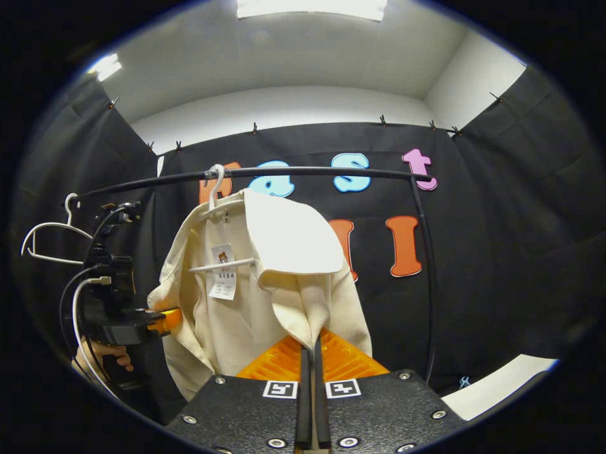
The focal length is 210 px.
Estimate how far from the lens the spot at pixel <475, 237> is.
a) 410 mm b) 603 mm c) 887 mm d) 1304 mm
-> c
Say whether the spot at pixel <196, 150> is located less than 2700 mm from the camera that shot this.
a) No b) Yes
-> b
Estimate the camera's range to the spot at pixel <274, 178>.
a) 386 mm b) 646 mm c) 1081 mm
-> c
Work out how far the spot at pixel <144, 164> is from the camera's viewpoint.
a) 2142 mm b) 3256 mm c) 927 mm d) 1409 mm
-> c
